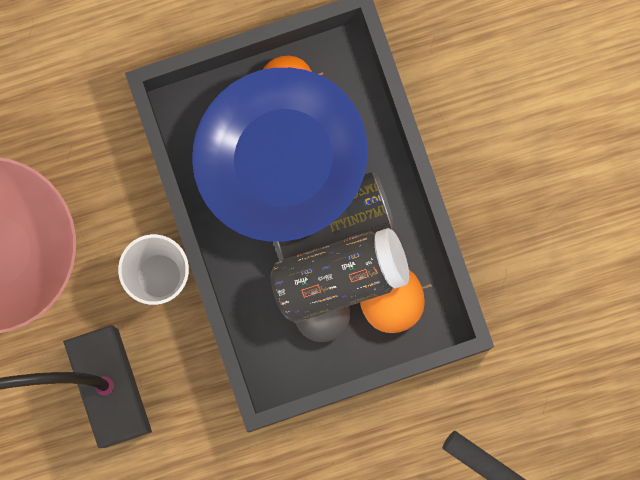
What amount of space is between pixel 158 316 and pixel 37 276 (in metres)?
0.130

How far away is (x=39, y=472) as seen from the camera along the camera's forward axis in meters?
2.561

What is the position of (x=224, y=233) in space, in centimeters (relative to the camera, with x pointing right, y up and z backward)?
(-9.8, 0.7, -257.9)

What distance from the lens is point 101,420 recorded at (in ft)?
8.136

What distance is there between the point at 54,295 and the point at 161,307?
11.6 centimetres

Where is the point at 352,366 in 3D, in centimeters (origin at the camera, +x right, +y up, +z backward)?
(3.3, -12.9, -256.7)

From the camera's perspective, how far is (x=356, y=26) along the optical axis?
8.522 ft

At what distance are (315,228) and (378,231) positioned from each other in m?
0.064

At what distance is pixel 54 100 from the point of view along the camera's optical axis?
259.4 cm

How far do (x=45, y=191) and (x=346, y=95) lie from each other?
322 mm

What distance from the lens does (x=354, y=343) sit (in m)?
2.569

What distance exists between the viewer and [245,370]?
256.7cm

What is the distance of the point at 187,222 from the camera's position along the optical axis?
250.8cm

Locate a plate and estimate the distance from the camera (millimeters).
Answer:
[280, 154], 2523 millimeters

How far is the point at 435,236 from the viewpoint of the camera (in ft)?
8.459
